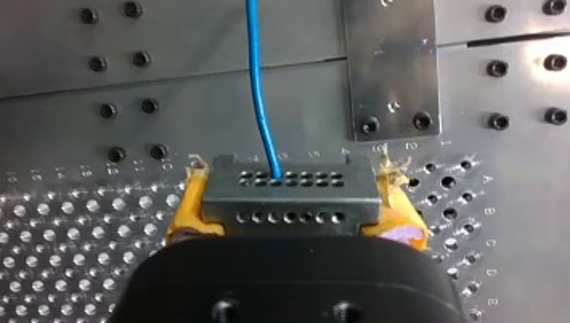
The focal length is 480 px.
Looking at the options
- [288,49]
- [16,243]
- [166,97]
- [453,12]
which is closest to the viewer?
[453,12]

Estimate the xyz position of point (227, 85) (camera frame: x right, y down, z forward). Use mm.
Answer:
(-37, -48, 305)

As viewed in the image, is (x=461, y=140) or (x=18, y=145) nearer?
(x=461, y=140)

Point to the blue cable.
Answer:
[259,81]

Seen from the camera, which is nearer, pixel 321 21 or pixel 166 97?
pixel 321 21

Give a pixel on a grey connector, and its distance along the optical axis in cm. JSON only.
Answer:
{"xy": [288, 183], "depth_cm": 12.3}

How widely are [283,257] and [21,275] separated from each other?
35.6cm

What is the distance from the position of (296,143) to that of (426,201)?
0.089m

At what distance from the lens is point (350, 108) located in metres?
0.294

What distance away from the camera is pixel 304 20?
0.940ft

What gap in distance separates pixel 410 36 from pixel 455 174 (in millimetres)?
87

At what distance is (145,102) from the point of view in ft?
1.028

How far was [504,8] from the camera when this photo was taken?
0.263m

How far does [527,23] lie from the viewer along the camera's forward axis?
10.41 inches

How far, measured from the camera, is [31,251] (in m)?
0.362

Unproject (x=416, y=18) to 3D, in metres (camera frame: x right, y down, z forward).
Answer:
(0.074, -0.081, 0.270)

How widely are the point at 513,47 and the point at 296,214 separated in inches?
8.26

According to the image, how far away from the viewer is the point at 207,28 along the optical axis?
0.979ft

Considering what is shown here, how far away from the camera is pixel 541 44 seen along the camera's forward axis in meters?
0.265
